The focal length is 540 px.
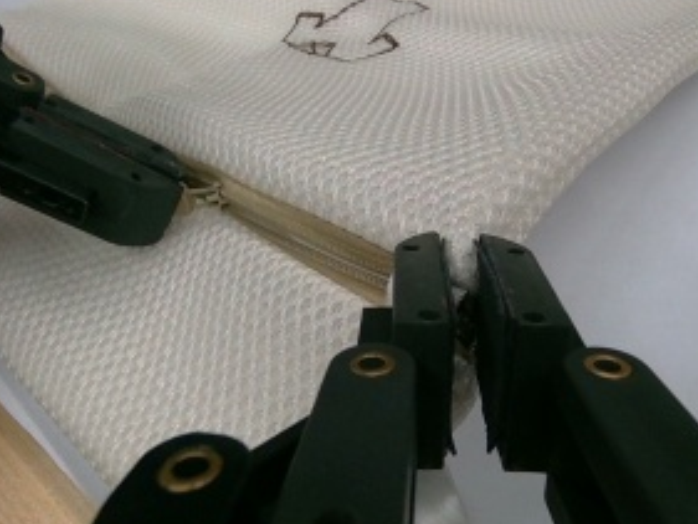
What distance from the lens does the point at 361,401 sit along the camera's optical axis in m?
0.07

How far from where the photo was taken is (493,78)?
0.612ft

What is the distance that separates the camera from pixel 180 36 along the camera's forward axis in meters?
0.25

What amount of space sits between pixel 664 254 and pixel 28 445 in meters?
0.21

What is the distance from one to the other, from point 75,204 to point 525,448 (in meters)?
0.12

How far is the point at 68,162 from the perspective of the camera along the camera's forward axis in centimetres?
13.1

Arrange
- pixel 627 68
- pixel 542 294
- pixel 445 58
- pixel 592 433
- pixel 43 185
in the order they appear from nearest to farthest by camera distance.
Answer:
pixel 592 433 < pixel 542 294 < pixel 43 185 < pixel 627 68 < pixel 445 58

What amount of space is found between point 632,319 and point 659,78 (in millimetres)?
80

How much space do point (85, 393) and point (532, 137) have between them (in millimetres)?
129

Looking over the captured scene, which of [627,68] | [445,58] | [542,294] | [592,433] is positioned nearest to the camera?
[592,433]

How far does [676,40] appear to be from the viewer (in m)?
0.18

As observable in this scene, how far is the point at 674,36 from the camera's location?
0.18 m

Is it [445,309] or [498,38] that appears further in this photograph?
[498,38]

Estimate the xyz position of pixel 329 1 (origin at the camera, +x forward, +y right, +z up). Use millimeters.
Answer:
(255, -9, 123)

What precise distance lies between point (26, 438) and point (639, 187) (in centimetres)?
22.0

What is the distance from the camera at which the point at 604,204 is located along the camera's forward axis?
17.9cm

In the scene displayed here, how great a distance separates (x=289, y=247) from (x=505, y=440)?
8.9 cm

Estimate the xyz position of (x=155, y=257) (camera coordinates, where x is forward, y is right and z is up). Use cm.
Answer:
(16.1, -5.5, 0.1)

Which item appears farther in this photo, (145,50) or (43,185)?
(145,50)

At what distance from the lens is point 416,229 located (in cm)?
12.1

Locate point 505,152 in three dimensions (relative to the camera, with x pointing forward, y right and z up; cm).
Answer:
(13.5, 4.0, 2.8)

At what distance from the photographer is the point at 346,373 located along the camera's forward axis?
0.07 m

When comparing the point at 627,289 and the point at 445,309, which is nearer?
the point at 445,309
